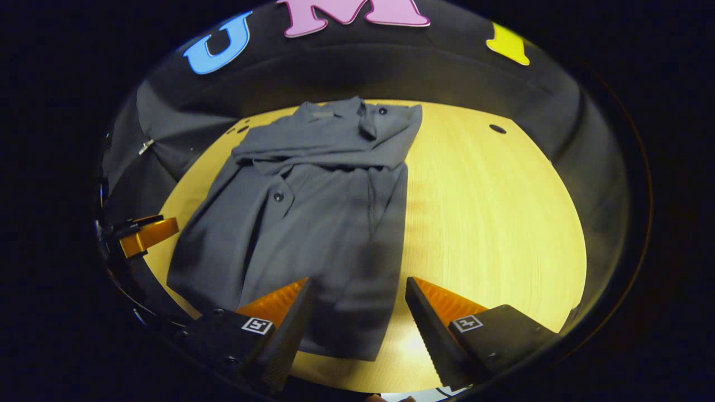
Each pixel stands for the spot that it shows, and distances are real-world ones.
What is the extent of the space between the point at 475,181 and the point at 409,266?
182 millimetres

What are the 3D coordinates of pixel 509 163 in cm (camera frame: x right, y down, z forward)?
(30.8, -9.9, 26.0)

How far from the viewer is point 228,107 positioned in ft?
1.43

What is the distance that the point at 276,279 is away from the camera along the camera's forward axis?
0.522 ft

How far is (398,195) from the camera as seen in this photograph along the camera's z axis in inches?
8.37

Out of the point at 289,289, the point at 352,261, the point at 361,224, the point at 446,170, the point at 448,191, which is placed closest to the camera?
the point at 289,289

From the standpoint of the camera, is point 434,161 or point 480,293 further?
point 434,161

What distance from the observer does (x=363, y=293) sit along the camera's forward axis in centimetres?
14.8

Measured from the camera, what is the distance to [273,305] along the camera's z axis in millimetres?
91

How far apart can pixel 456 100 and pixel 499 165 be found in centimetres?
32.4

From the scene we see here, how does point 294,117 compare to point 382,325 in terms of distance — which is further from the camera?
point 294,117

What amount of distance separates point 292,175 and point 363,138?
0.13 m

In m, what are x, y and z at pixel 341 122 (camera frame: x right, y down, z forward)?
(-0.040, -0.216, 0.370)

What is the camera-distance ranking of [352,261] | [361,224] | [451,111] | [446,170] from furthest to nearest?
[451,111], [446,170], [361,224], [352,261]

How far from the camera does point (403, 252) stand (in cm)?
17.8

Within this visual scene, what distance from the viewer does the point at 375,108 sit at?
0.829 ft

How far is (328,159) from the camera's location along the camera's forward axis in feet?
0.81

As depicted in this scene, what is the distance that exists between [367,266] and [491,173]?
0.27 m

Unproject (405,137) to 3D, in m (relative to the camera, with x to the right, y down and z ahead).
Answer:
(0.075, -0.124, 0.262)

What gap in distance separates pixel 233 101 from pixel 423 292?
2.532 ft

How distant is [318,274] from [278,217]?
0.320ft

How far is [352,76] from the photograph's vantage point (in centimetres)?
38.7
